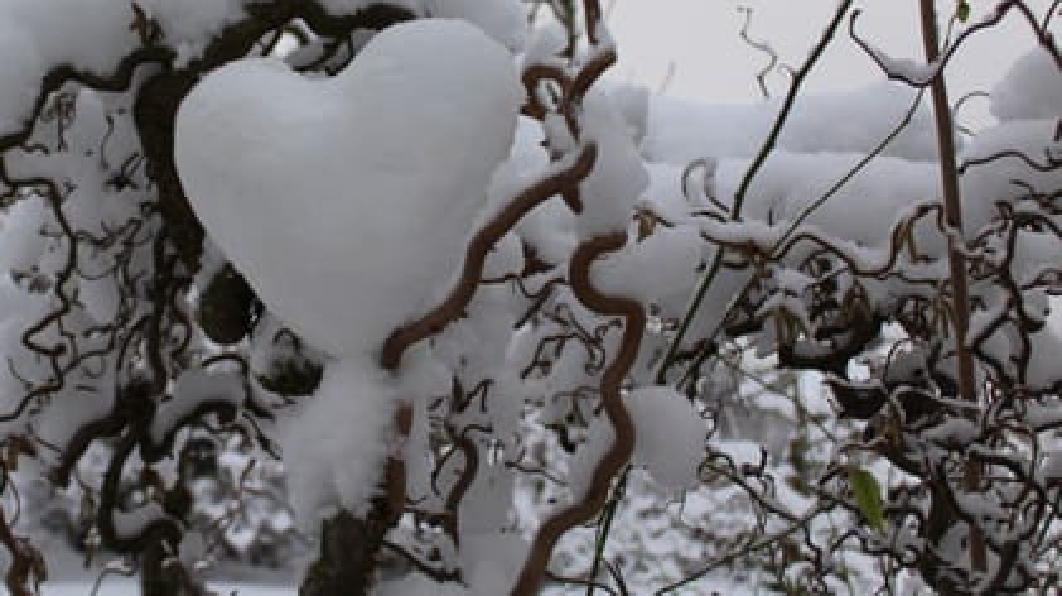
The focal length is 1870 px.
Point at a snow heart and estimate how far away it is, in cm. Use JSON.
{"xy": [351, 175], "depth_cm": 111.1}
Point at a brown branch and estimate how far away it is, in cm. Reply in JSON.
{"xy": [937, 107], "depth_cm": 127.4}
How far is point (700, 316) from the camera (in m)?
1.346
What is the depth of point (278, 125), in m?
1.130
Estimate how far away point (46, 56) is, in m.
1.269
